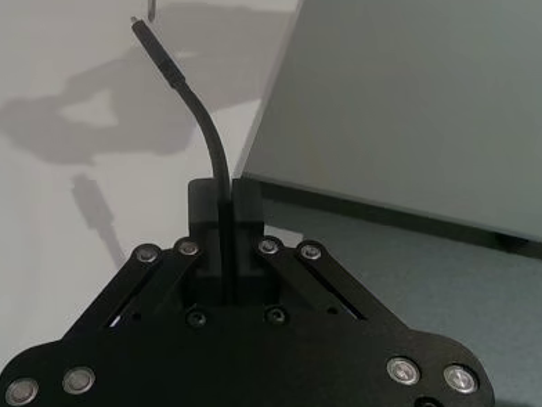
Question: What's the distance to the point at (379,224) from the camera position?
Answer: 134.4 cm

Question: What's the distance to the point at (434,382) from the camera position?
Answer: 11.1 cm

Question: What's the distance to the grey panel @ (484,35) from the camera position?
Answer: 93.3 cm

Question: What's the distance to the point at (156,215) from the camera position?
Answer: 28.1 cm

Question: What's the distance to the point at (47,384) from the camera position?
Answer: 10.4 cm

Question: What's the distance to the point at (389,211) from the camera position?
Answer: 136.0 cm

